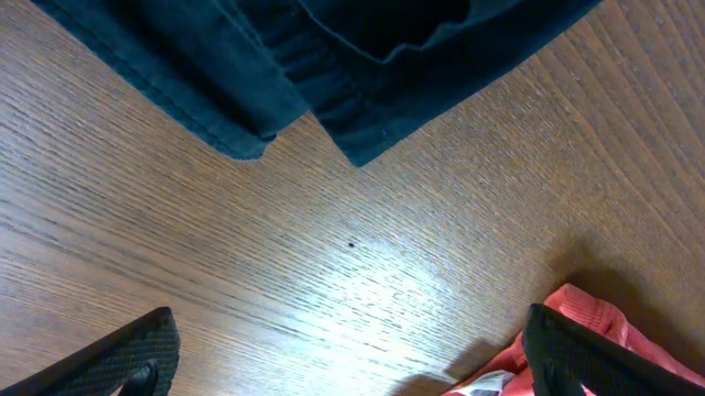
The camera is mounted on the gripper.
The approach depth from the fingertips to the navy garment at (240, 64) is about 2.5 centimeters.
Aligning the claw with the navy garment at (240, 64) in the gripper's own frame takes 2.8 centimeters to the left and 6.3 centimeters up.
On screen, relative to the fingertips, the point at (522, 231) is higher.
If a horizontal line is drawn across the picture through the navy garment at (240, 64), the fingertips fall below it.
